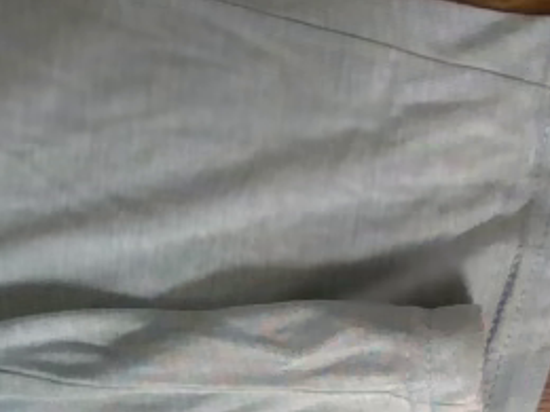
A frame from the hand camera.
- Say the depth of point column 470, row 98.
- 0.198 meters
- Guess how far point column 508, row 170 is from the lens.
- 0.196 meters
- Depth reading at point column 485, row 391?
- 0.197 meters
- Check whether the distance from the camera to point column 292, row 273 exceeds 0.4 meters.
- no
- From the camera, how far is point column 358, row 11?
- 0.205 meters
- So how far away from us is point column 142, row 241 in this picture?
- 0.215 meters
